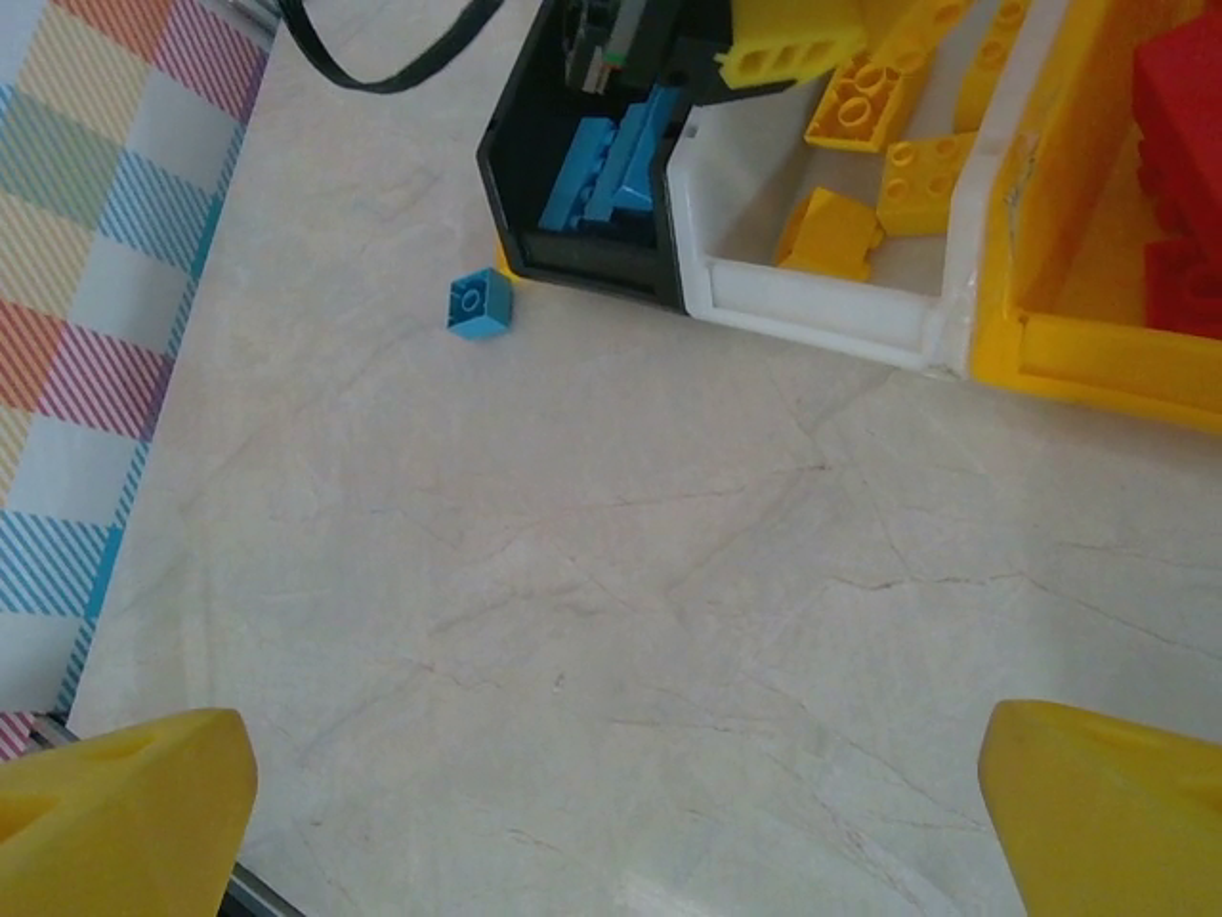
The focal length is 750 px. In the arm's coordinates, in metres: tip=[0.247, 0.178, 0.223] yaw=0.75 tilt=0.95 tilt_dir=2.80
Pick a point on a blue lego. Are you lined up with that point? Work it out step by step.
Blue lego: pixel (482, 297)
Spot straight below the gripper: (948, 733)
Offset right in the picture ≈ -0.209 m
Offset up in the picture ≈ 0.238 m
Picture right, in the arm's axes = (cos(yaw), sin(yaw)) = (cos(0.75), sin(0.75)) = (0.732, 0.682)
Picture up, in the arm's axes = (-sin(yaw), cos(yaw)) = (-0.682, 0.732)
Move = offset right * picture right + offset up * picture up = -0.209 * (0.732, 0.682) + 0.238 * (-0.682, 0.732) = (-0.315, 0.032) m
Target = tip + move = (0.247, 0.178) + (-0.315, 0.032) = (-0.068, 0.210) m
Length of the move = sqrt((-0.315)^2 + 0.032^2) = 0.317 m
Lined up (within 0.02 m)? 0.317 >= 0.02, so no
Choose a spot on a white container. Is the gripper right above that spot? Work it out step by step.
White container: pixel (739, 172)
Spot straight below the gripper: (948, 733)
Offset right in the picture ≈ -0.036 m
Offset up in the picture ≈ 0.219 m
Picture right, in the arm's axes = (cos(yaw), sin(yaw)) = (cos(0.75), sin(0.75)) = (0.732, 0.682)
Picture up, in the arm's axes = (-sin(yaw), cos(yaw)) = (-0.682, 0.732)
Move = offset right * picture right + offset up * picture up = -0.036 * (0.732, 0.682) + 0.219 * (-0.682, 0.732) = (-0.176, 0.136) m
Target = tip + move = (0.247, 0.178) + (-0.176, 0.136) = (0.071, 0.314) m
Length of the move = sqrt((-0.176)^2 + 0.136^2) = 0.222 m
Lined up (within 0.02 m)? 0.222 >= 0.02, so no
